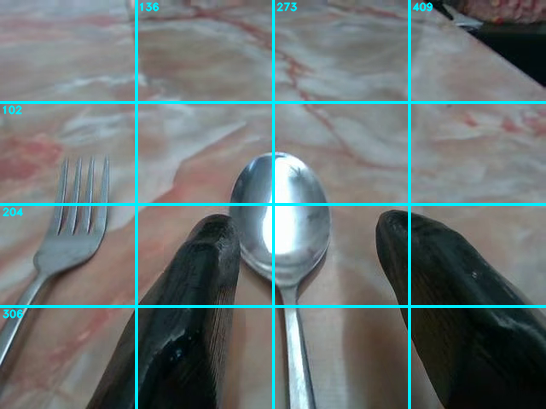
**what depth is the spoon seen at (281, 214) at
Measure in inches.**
Approximately 5.5 in

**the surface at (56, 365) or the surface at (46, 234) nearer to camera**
The surface at (56, 365)

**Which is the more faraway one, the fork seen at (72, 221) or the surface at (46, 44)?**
The surface at (46, 44)

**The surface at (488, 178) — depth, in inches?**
Approximately 7.1 in

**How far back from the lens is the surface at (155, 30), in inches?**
Approximately 14.9 in

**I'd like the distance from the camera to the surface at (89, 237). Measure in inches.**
Approximately 5.7 in

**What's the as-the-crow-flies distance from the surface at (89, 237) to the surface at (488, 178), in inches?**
Approximately 7.7 in

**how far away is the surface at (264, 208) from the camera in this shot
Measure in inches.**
Approximately 5.6 in

